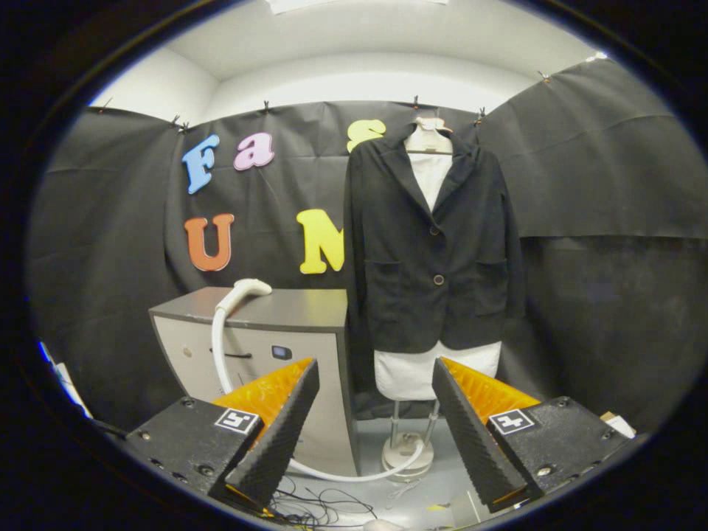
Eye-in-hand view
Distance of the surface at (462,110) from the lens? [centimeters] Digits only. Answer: 97.2
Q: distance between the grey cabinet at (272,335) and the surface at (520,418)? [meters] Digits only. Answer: 0.464
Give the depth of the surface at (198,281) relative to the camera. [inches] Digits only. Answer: 40.0
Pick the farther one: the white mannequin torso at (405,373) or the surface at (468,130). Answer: surface at (468,130)
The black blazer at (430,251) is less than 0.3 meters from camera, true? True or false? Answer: False
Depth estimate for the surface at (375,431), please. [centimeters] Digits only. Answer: 101.5
